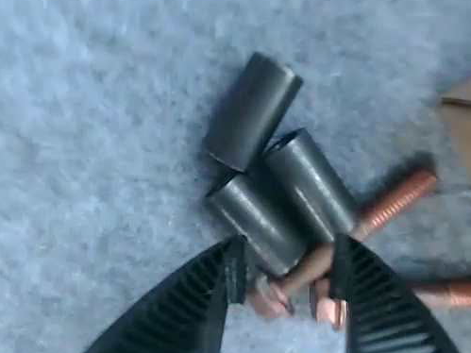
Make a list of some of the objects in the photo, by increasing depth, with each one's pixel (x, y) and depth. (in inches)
1. black metal tube: [243, 126]; 4.9 in
2. black metal tube: [328, 207]; 5.2 in
3. black metal tube: [279, 245]; 5.2 in
4. copper bolt: [318, 262]; 5.4 in

